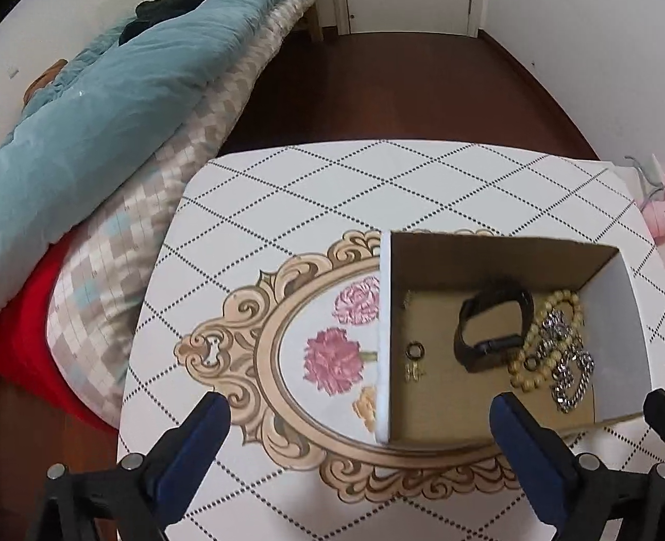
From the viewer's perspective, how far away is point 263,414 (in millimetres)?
207

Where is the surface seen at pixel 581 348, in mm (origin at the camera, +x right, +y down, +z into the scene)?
(197, 58, 188)

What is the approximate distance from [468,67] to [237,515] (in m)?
1.846

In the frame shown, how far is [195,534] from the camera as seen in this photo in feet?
0.530

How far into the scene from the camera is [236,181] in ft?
1.096

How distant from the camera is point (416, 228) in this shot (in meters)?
0.269

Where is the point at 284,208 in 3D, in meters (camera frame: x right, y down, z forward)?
(-0.047, -0.061, 0.302)

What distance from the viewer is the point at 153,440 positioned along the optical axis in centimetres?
20.4

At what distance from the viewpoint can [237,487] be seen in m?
0.181

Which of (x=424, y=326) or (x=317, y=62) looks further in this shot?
(x=317, y=62)

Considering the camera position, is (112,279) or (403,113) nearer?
(112,279)

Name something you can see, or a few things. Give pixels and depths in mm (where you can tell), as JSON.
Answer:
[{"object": "small gold earring", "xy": [412, 372], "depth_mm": 206}, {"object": "patterned table", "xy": [303, 193], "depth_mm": 308}, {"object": "black watch band", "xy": [492, 327]}, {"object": "open cardboard box", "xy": [618, 333], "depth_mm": 151}, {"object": "wooden bead bracelet", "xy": [559, 307]}, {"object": "silver chain", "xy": [571, 374]}]

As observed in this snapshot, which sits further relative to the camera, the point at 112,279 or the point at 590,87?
the point at 590,87

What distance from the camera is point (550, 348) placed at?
19.0 centimetres

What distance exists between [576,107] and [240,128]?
1359 mm

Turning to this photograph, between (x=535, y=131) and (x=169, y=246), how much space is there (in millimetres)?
1315

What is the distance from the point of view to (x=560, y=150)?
3.072 feet

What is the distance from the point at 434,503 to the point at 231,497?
0.473ft
